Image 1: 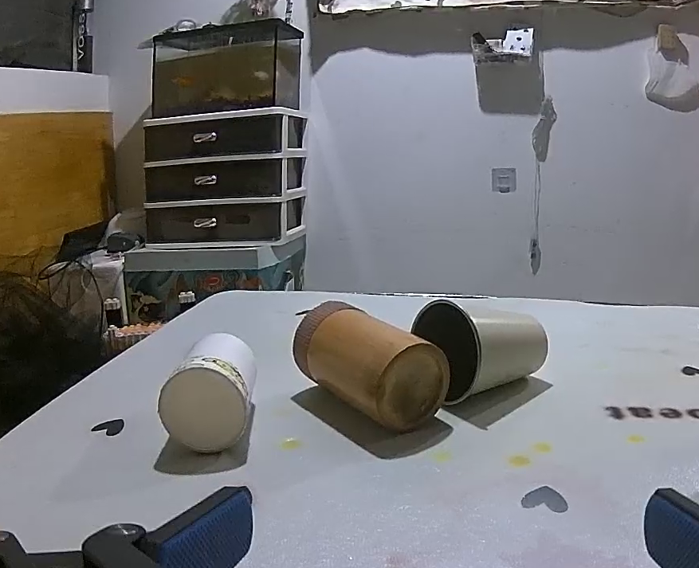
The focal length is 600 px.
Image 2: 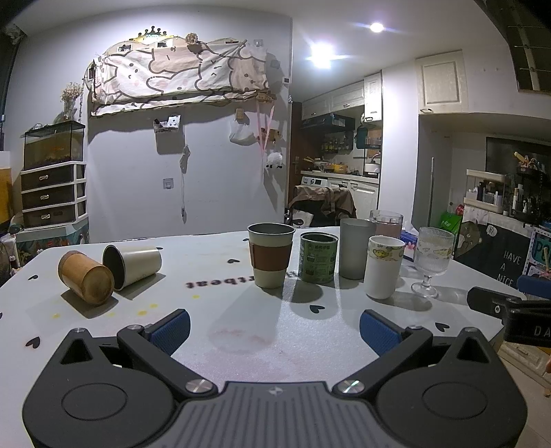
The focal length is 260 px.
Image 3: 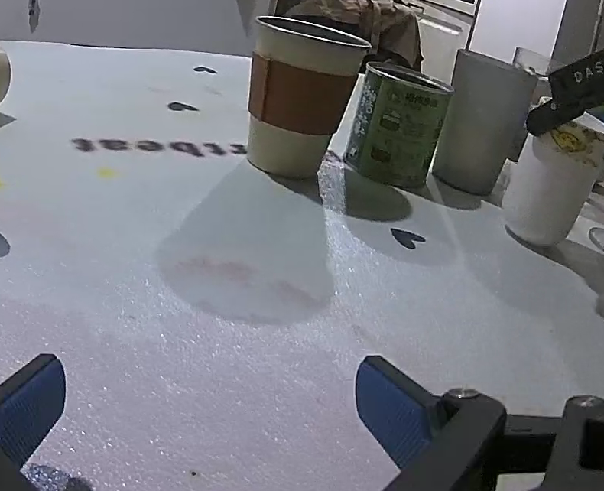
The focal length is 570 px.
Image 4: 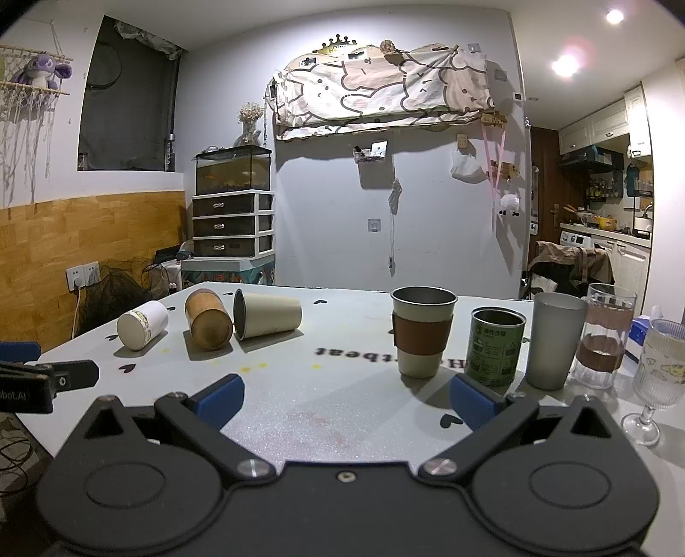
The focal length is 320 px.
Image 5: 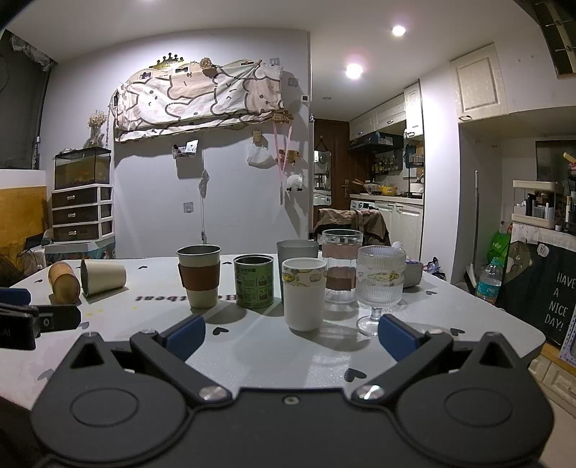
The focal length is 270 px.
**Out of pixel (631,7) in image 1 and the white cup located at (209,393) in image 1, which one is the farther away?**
pixel (631,7) in image 1

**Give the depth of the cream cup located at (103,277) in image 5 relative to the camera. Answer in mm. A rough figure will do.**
468 mm

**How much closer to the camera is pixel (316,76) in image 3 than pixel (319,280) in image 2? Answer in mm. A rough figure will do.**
116 mm

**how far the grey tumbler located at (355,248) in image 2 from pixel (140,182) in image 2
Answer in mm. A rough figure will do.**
1144 mm

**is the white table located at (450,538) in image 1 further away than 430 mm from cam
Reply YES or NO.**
NO

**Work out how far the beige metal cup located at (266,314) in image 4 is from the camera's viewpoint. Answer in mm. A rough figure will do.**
489 mm

